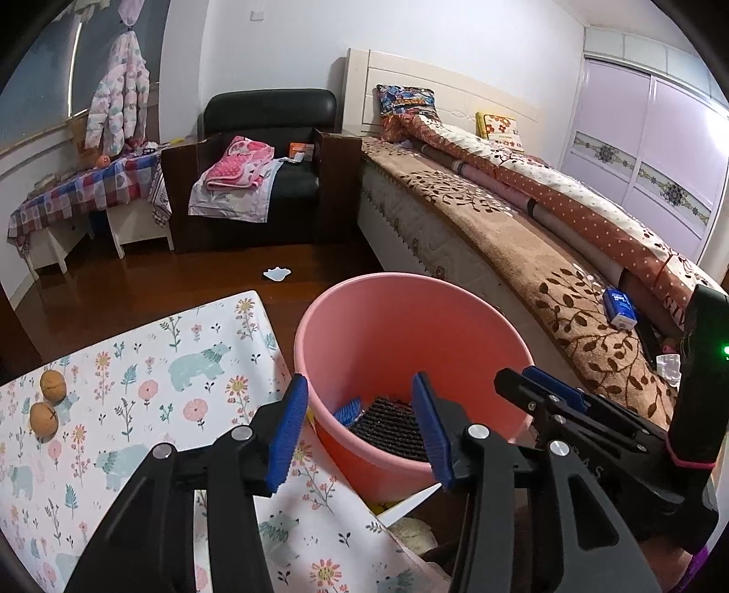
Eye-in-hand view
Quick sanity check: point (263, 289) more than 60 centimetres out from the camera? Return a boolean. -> true
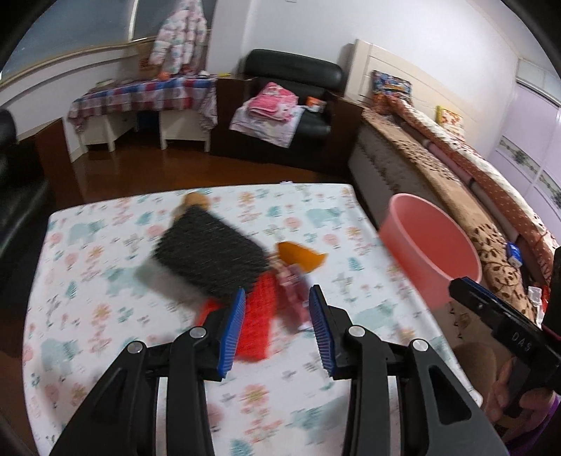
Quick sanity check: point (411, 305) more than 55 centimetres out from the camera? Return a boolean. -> false
